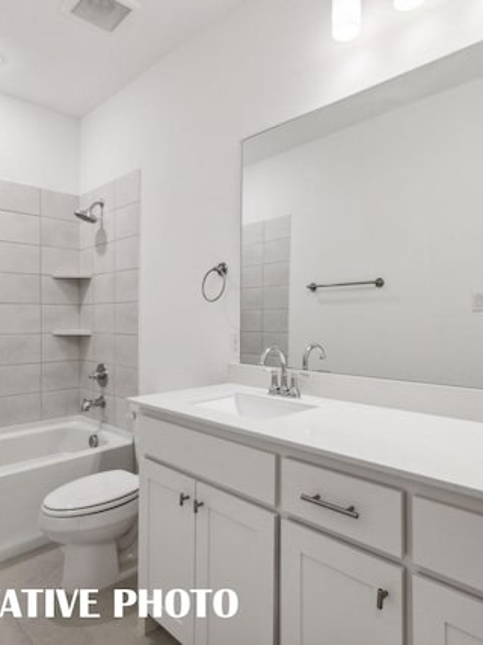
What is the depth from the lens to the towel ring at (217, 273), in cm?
204.5
